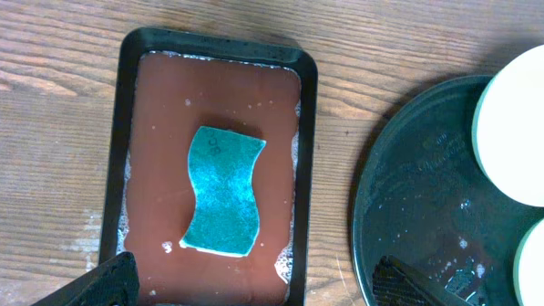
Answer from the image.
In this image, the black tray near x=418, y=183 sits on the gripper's right.
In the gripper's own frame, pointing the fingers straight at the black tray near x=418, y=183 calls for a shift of 18.6 cm right and 9.6 cm down.
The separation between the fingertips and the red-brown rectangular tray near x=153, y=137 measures 23.4 cm.
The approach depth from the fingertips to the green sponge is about 17.8 cm.
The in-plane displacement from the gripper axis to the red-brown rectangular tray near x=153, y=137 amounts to 10.4 cm left and 3.4 cm down.
